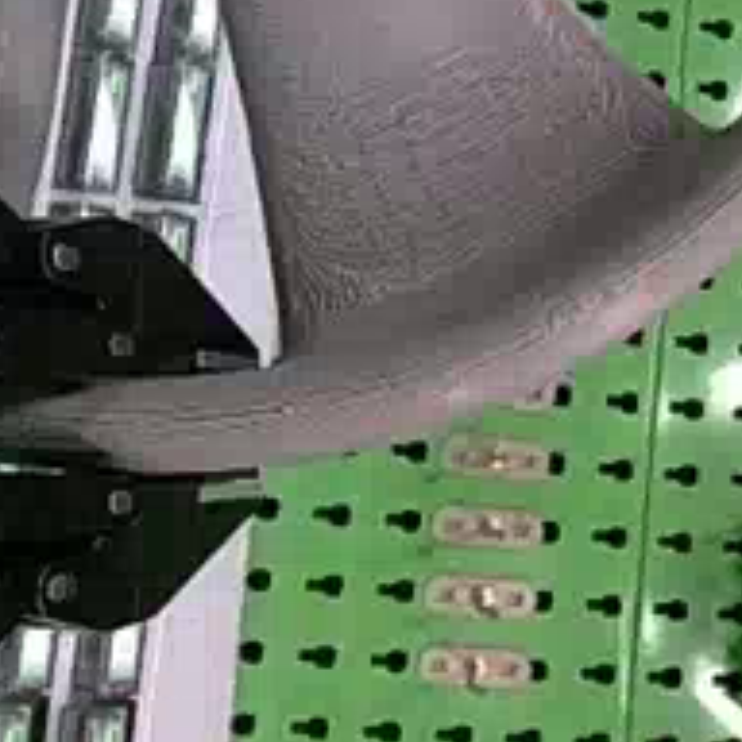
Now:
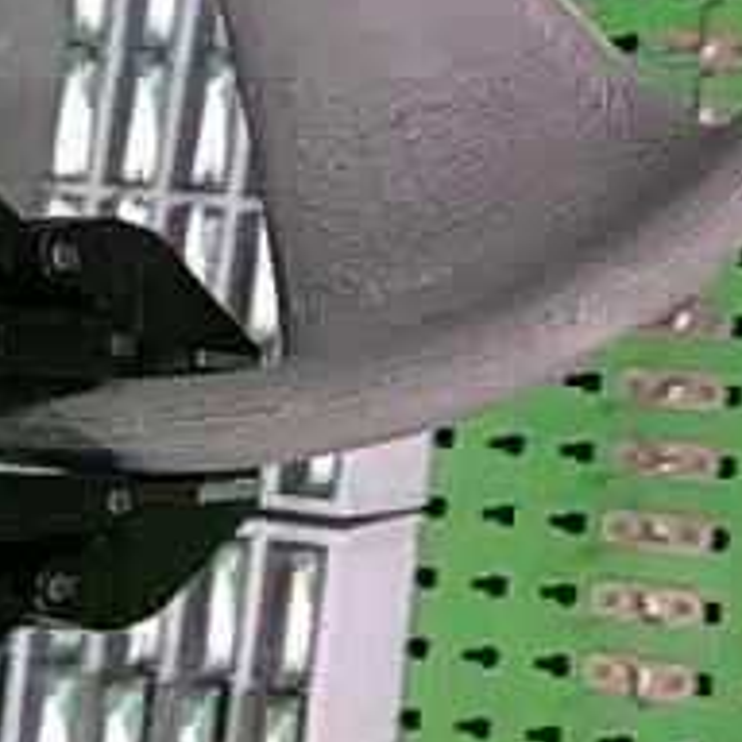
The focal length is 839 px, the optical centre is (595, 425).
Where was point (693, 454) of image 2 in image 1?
[523, 452]
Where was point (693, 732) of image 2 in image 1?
[528, 716]
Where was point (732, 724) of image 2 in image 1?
[564, 706]
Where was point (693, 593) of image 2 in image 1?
[525, 583]
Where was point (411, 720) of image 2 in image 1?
[245, 726]
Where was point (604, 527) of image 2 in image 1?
[439, 524]
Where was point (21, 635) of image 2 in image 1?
out of view
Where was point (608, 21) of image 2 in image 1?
hidden
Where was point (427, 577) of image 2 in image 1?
[260, 580]
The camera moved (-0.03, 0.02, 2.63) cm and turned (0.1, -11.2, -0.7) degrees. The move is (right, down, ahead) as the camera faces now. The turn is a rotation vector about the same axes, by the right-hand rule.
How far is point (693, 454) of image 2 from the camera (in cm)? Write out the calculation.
In image 1: (523, 452)
Lens distortion: small
Corrected for the turn = (523, 452) rotated by (-0.1, 11.2, 0.7) degrees = (687, 454)
Parallax in x = 687 - 693 = -6 px, too small to triangulate
Estimated depth ≈ 58.2 cm
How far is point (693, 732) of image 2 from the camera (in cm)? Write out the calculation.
In image 1: (528, 716)
Lens distortion: small
Corrected for the turn = (528, 716) rotated by (-0.1, 11.2, 0.7) degrees = (689, 719)
Parallax in y = 719 - 732 = -13 px
Pixels from centre = 719 - 425 = 294 px
Depth = (focal length × move down - pixels from centre × move ahead) / parallax = (839 × 0.02 - 294 × 2.63) / (-13) = (16.78 - 773.22) / (-13) = -756.44 / (-13) = 58.2 cm
